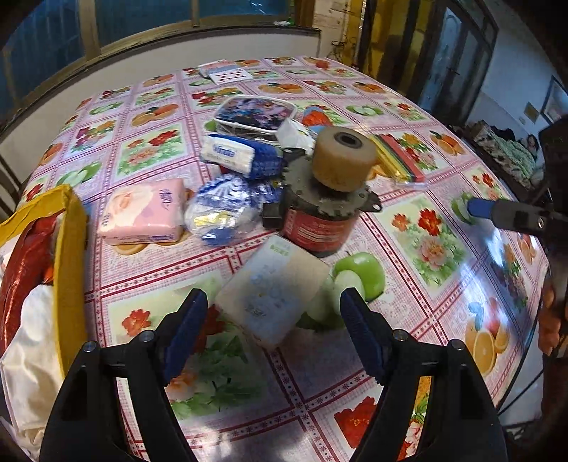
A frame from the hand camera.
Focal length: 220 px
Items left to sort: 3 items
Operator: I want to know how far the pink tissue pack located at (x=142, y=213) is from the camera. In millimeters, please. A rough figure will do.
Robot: 150
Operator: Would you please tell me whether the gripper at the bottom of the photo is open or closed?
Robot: It is open.
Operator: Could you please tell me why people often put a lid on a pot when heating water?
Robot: A lid keeps the heat in, so the water boils faster.
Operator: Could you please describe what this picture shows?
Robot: Two black gripper fingers reach over a table with a flowery, fruit-patterned tablecloth, where several small packs, crumpled wrappers and a dark red container sit near a yellow bin.
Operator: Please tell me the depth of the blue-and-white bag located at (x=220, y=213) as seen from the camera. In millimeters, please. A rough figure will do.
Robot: 155
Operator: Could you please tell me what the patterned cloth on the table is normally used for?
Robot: Covering and protecting a table.
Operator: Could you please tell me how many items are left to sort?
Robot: There are 3 items left to sort.
